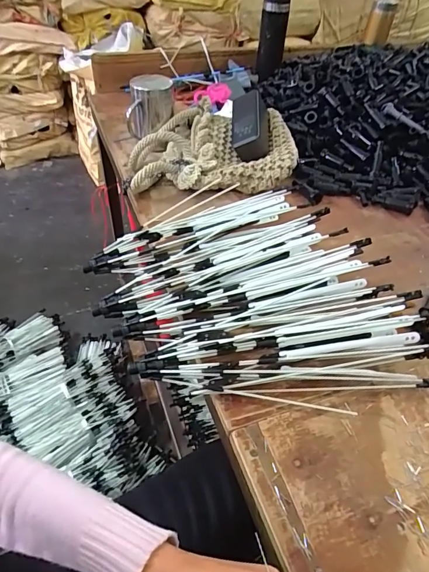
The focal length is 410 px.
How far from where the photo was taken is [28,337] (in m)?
1.22

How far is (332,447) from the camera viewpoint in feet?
1.29

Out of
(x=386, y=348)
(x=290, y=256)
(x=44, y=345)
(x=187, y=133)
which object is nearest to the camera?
(x=386, y=348)

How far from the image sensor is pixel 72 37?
1.82 metres

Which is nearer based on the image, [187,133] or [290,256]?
[290,256]

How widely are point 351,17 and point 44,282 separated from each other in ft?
5.97

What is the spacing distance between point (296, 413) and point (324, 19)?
203.2 centimetres

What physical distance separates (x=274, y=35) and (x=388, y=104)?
0.38m

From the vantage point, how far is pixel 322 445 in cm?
39.4

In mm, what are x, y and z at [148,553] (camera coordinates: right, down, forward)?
(-47, 188, 287)

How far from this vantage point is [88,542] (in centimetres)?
29.9

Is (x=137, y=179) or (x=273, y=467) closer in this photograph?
(x=273, y=467)

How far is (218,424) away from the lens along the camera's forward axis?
41.3cm

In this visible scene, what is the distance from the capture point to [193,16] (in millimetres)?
1759

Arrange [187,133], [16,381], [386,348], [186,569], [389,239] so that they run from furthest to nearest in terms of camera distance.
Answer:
[16,381] > [187,133] > [389,239] > [386,348] > [186,569]

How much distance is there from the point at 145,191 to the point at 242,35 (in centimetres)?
154.0

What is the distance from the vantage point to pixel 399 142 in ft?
2.43

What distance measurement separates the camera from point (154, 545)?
29.2 centimetres

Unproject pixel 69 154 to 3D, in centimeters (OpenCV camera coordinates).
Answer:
(-76.0, -68.9, 214.3)

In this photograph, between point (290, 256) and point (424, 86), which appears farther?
point (424, 86)

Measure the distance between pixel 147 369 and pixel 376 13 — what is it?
1072mm

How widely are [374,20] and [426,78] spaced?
36.5 cm

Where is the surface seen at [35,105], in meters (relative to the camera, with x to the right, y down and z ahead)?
(-0.850, -0.859, 1.943)
